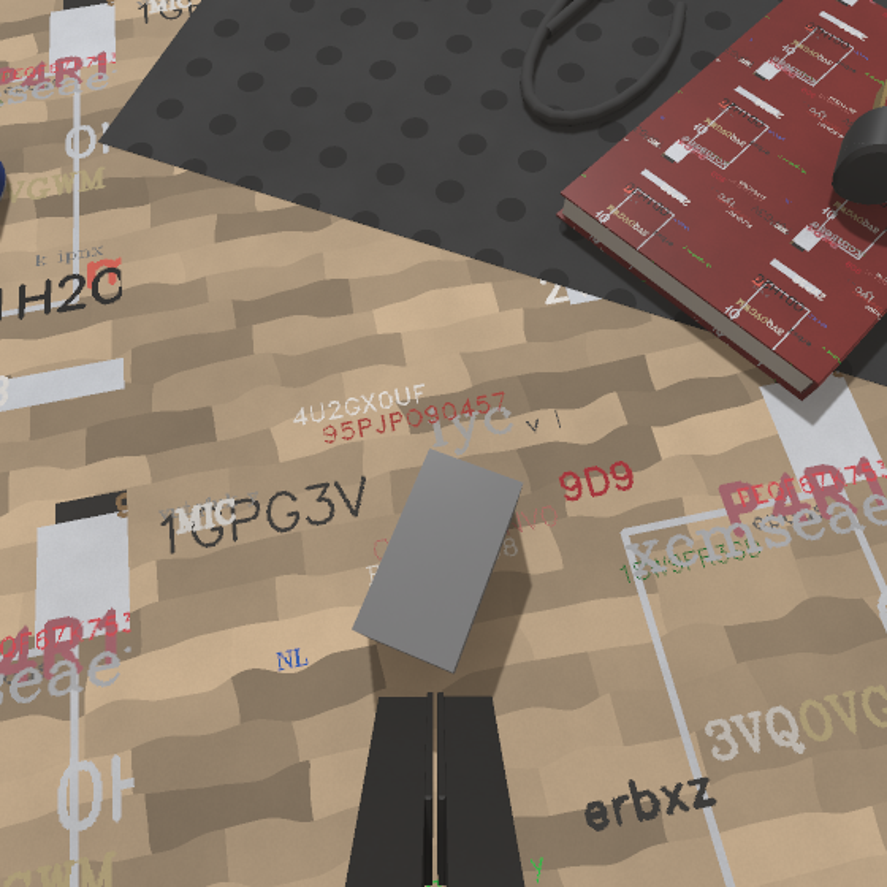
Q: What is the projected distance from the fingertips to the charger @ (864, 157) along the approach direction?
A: 11.9 centimetres
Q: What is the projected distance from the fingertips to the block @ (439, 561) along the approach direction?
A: 6.2 centimetres
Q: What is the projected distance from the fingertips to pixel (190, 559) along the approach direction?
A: 9.8 centimetres
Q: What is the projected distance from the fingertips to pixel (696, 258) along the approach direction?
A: 12.9 centimetres
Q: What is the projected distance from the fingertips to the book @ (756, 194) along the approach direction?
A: 14.1 centimetres
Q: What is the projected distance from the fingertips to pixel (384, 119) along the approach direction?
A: 18.5 centimetres
